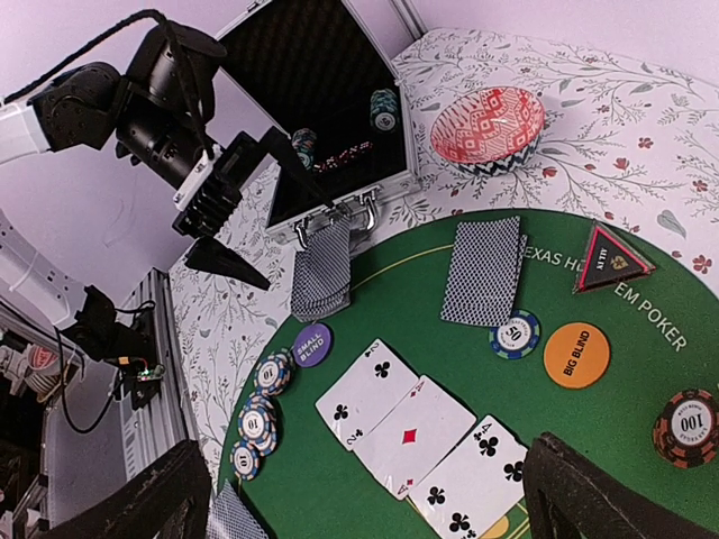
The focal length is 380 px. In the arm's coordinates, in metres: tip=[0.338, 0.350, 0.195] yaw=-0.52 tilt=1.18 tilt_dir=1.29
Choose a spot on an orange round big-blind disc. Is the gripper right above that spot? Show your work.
Orange round big-blind disc: pixel (578, 355)
Where the gripper would land: (500, 489)
Error right in the picture ≈ 0.071 m
Error up in the picture ≈ 0.079 m
Picture right, in the arm's axes = (cos(yaw), sin(yaw)) = (cos(-0.52), sin(-0.52)) = (0.868, -0.497)
Picture up, in the arm's axes = (-sin(yaw), cos(yaw)) = (0.497, 0.868)
Move = error right * picture right + error up * picture up = 0.071 * (0.868, -0.497) + 0.079 * (0.497, 0.868) = (0.101, 0.033) m
Goal = tip + move = (0.338, 0.350) + (0.101, 0.033) = (0.439, 0.383) m
Distance to move = sqrt(0.101^2 + 0.033^2) = 0.106 m
Lined up (within 0.02 m)? 0.106 >= 0.02, so no
